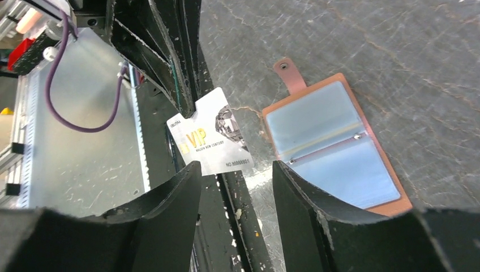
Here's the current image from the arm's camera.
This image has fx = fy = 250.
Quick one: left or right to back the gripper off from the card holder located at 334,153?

left

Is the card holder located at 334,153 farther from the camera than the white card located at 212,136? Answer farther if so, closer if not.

farther

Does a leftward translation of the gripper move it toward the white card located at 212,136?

yes

